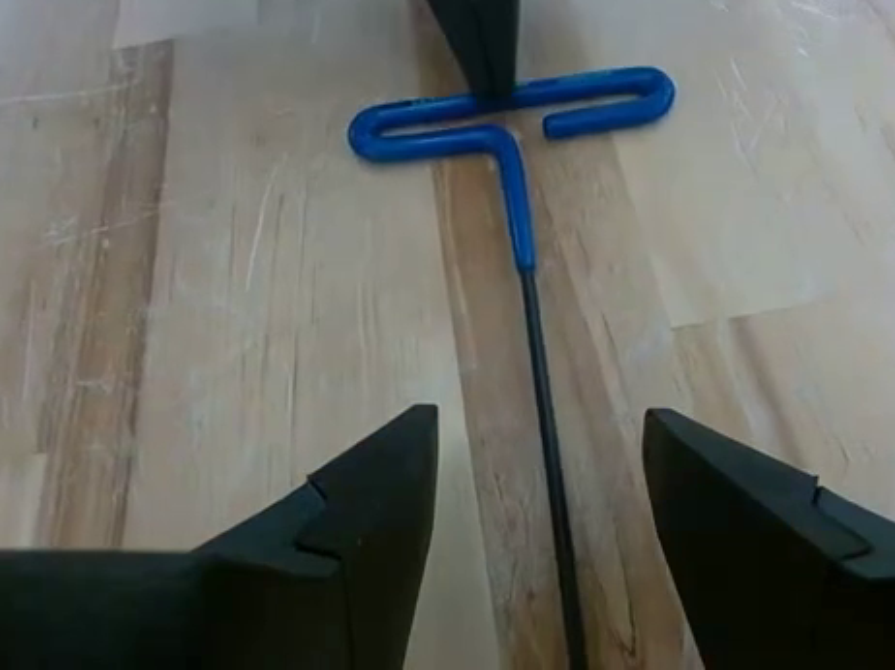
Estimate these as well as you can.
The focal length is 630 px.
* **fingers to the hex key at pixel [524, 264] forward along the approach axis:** 4 centimetres
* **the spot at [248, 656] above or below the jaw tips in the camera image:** below
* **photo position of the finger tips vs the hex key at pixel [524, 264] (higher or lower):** lower
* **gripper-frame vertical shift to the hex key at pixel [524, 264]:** up: 2 centimetres
